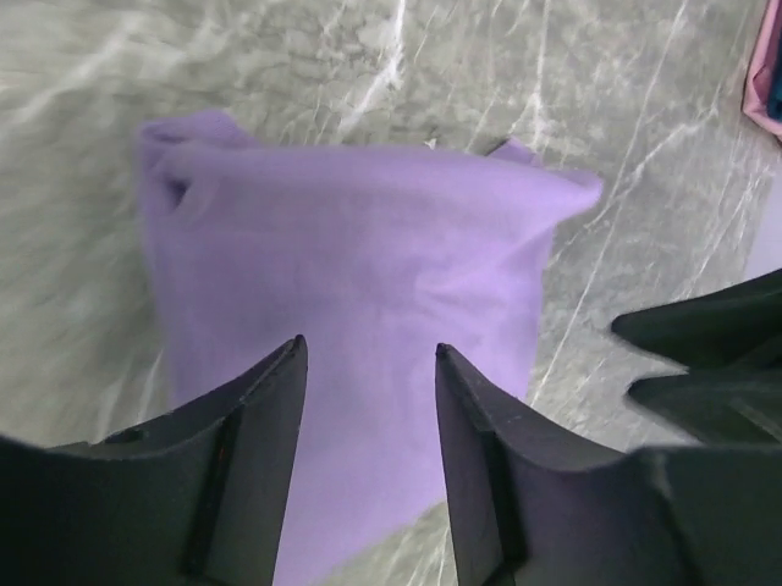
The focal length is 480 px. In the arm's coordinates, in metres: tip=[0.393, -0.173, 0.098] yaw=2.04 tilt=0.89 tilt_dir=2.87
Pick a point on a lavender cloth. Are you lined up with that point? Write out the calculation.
Lavender cloth: at (384, 253)
Spot straight below the gripper: (261, 298)
Offset right in the image: about 0.062 m
Offset up in the image: about 0.014 m
Image right, in the arm's axes = (cos(yaw), sin(yaw)) = (cos(2.04), sin(2.04)) = (-0.452, 0.892)
Image up, in the arm's axes = (-sin(yaw), cos(yaw)) = (-0.892, -0.452)
Move = offset right * image right + offset up * image up = 0.062 * (-0.452, 0.892) + 0.014 * (-0.892, -0.452) = (-0.041, 0.049) m
Goal = tip + move = (0.393, -0.173) + (-0.041, 0.049) = (0.352, -0.124) m
Distance to move = sqrt((-0.041)^2 + 0.049^2) = 0.064 m
Lined up (within 0.02 m)? 0.064 >= 0.02, so no
